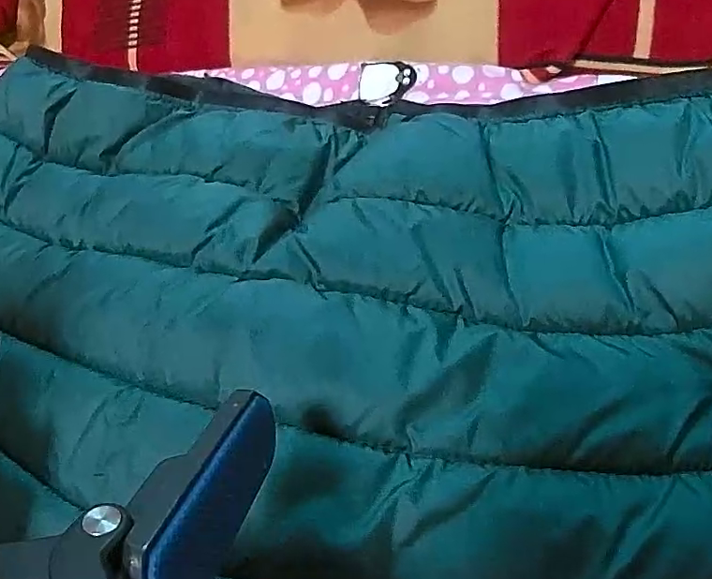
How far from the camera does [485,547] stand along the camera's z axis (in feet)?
0.41

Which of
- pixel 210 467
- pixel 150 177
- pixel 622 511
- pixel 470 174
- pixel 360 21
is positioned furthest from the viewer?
pixel 360 21

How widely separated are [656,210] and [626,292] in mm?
31

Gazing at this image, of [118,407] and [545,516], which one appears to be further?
[118,407]

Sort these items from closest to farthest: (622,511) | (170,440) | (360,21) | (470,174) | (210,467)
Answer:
(210,467) → (622,511) → (170,440) → (470,174) → (360,21)

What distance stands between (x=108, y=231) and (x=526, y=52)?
0.35m

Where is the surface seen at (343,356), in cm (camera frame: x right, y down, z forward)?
(-0.4, 1.8, 15.9)

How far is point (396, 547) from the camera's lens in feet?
0.43

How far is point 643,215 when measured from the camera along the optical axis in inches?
6.31

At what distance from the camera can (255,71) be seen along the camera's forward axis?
0.49 meters

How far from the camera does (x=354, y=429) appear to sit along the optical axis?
0.15 metres

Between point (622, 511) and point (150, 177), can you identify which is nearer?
point (622, 511)

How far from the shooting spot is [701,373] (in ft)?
0.43

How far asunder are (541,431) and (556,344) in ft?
0.09

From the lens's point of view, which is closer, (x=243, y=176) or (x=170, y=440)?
(x=170, y=440)

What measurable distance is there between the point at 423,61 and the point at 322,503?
388 mm

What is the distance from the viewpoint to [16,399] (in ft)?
0.58

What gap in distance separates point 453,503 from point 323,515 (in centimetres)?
3.3

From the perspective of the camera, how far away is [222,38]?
50.7cm

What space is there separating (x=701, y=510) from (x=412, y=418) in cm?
7.7

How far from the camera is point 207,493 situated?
0.308 ft

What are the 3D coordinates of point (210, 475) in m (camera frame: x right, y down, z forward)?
(-0.027, 0.033, 0.096)

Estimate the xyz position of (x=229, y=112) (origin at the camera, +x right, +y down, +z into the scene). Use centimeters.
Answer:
(-5.6, -7.3, 23.3)
